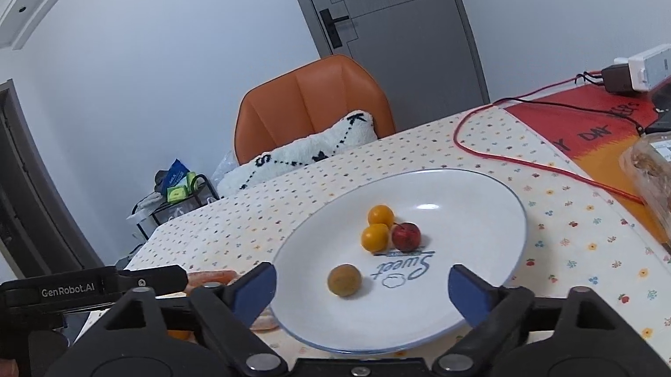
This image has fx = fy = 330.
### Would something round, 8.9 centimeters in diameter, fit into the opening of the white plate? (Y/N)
Y.

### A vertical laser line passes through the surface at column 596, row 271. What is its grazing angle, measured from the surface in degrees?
About 90 deg.

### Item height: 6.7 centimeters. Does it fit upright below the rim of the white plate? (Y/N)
N.

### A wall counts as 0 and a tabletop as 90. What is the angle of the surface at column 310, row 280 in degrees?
About 52 deg.

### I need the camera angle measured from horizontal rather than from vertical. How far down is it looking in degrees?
About 23 deg.

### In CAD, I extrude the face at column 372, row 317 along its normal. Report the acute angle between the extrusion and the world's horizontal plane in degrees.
About 89 deg.

